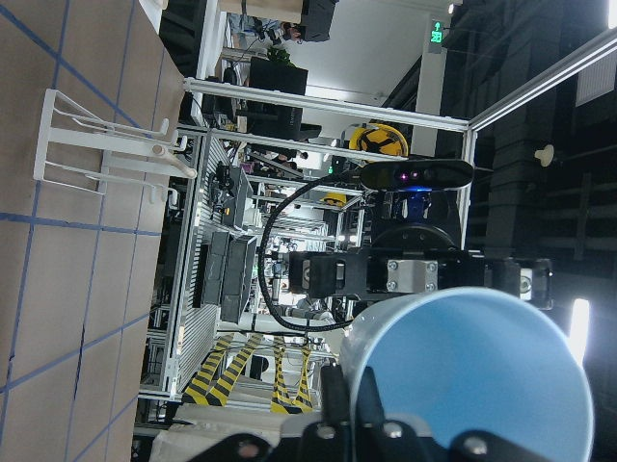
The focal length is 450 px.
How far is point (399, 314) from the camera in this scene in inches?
6.02

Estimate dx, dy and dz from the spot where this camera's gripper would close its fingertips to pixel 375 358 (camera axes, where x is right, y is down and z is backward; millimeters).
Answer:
(17, 0, -43)

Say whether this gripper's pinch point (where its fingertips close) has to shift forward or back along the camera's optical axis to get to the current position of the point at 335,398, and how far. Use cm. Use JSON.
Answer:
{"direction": "back", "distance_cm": 2.7}

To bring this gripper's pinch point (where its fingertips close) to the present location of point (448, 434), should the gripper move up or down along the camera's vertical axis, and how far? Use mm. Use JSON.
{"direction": "down", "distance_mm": 29}

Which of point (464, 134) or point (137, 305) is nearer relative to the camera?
point (137, 305)

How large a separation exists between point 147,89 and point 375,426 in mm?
1080

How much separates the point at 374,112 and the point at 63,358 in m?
1.036

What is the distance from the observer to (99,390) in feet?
3.278

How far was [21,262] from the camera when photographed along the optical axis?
62.6cm

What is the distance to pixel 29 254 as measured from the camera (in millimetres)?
643

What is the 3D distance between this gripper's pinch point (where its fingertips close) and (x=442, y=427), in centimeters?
6.4

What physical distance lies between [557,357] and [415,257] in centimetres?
12.4

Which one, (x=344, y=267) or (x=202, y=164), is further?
(x=202, y=164)

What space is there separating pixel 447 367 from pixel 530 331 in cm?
4.7

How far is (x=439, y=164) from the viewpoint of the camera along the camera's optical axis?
0.344m

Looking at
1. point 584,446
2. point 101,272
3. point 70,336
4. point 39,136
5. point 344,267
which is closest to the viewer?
point 584,446

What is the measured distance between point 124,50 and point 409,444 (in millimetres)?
962

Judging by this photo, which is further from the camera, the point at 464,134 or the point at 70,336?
the point at 464,134

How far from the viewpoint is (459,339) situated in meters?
0.194

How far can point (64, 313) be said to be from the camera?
0.777 metres

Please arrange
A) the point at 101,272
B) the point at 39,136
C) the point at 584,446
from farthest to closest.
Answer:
the point at 101,272 > the point at 39,136 > the point at 584,446

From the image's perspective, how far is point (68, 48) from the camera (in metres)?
0.670

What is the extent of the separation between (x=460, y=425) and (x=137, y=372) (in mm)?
1271

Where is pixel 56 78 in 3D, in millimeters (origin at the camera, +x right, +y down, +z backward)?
(-370, -225, -648)

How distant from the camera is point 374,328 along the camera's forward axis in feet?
0.509

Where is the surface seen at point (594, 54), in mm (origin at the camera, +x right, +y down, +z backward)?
(495, -312, -778)

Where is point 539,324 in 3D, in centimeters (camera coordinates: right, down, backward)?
(8.3, 3.3, -16.2)
